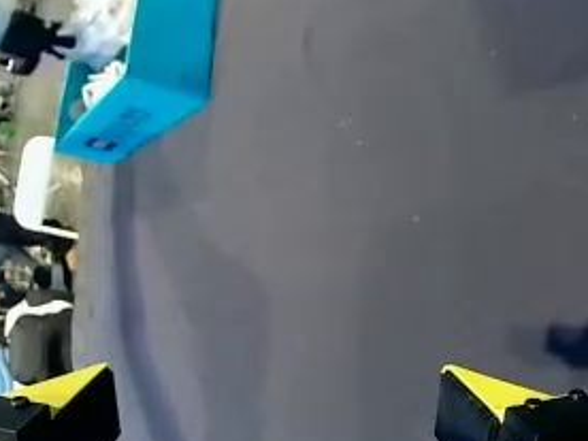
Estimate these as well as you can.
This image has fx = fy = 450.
| the point at (350,131) farther than the point at (565,143) by | 15.3 cm |
| the point at (18,378) farther than the point at (352,344) by | 108.2 cm |
| the point at (214,241) farther than the point at (565,160) by | 30.0 cm |
